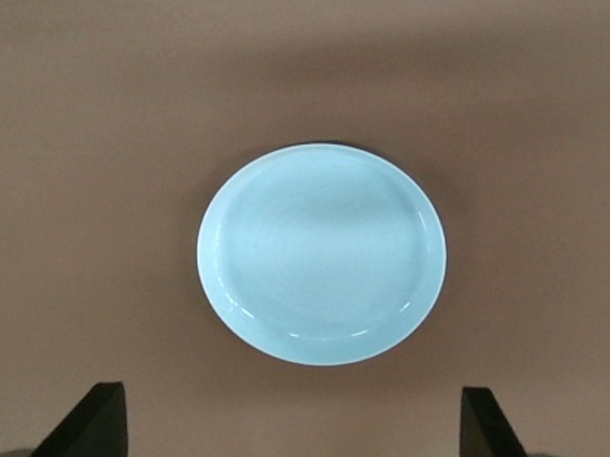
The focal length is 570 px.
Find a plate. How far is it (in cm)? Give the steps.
Pixel: (321, 239)
Edge pixels: (198, 254), (445, 254)
Apparent span = 445 - 198 = 247 px
Physical span: about 18.7 cm
Depth = focal length * physical span / apparent span = 570 * 18.7 / 247 = 43.2 cm
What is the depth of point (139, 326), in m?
0.466
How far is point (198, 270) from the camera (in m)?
0.431
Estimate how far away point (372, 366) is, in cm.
47.9
